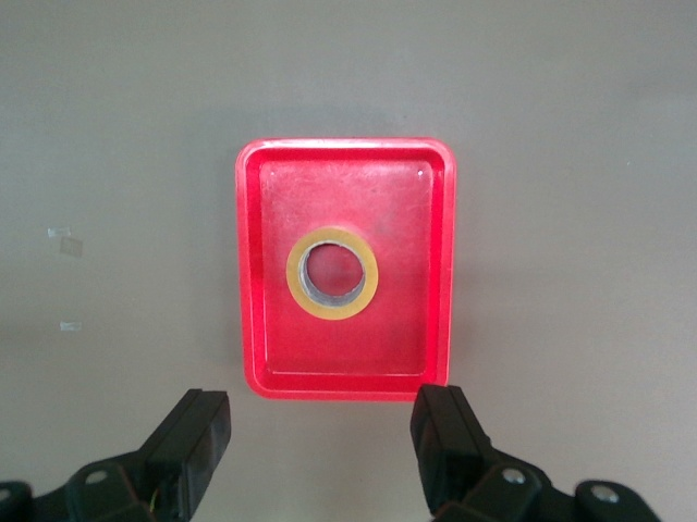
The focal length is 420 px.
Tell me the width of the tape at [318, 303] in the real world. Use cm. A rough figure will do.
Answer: 11 cm
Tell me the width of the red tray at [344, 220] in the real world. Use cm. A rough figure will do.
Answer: 26 cm
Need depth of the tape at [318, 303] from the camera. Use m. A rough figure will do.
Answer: 0.51 m
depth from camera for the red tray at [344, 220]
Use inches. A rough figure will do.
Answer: 21 in
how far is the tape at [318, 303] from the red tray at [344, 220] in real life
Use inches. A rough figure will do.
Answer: 4 in
